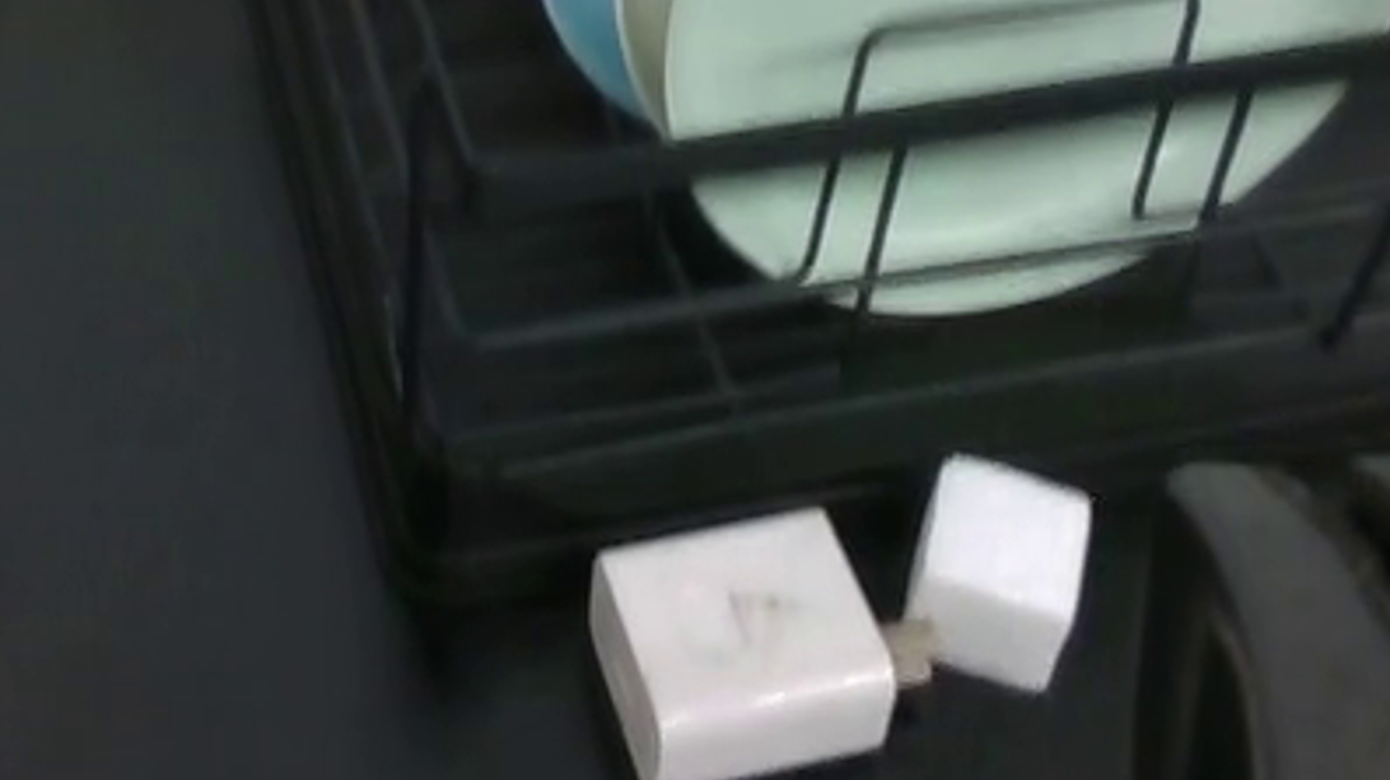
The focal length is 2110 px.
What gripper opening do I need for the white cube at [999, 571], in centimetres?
Just about 3.5 cm.

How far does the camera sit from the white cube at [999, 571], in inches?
It's roughly 18.8 in from the lens.

